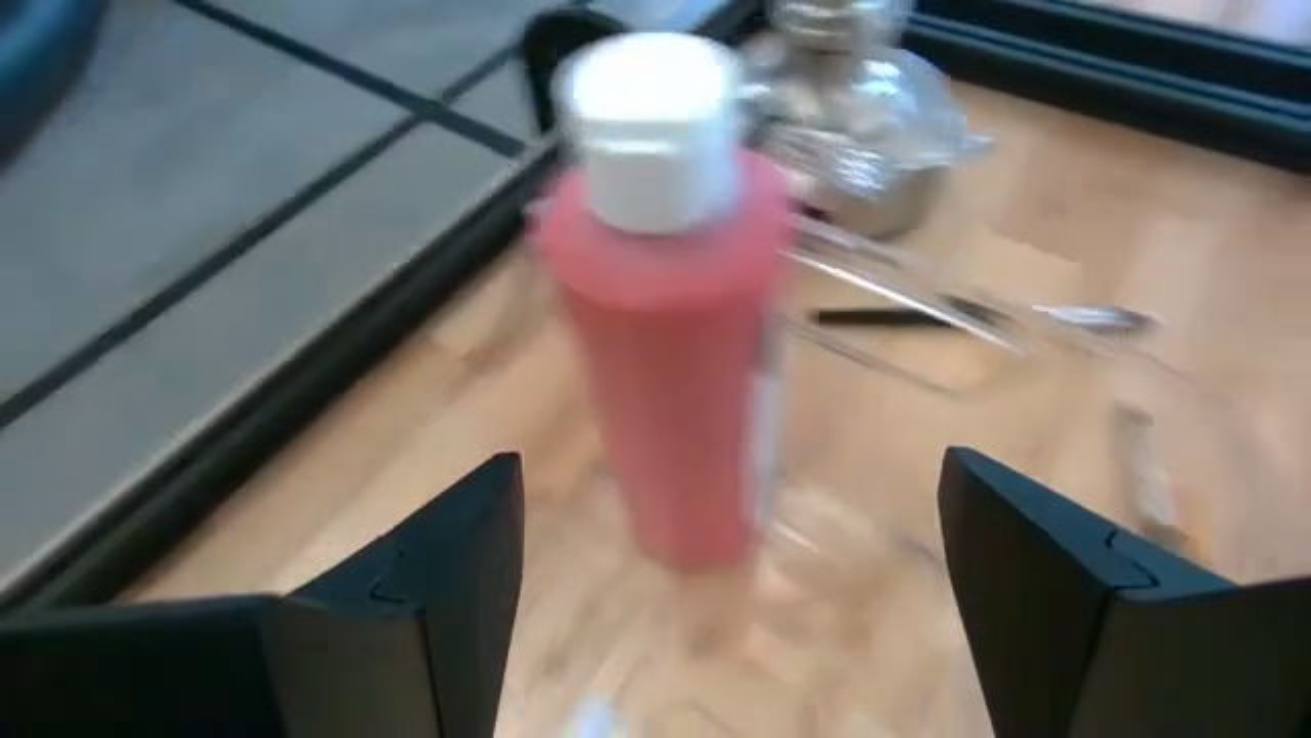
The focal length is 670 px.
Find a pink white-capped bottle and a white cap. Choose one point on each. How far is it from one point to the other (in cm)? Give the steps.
Pink white-capped bottle: at (662, 232), depth ~ 12.0 cm
White cap: at (648, 83), depth ~ 10.8 cm
Offset in the image plane ~ 2.2 cm
Depth offset = 12.0 - 10.8 = 1.2 cm
Straight-line distance = sqrt(offset in the image plane**2 + depth offset**2) = sqrt(2.2**2 + 1.2**2) = 2.5 cm
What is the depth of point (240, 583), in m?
0.24
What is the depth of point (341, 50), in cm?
212.8
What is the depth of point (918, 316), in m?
0.28
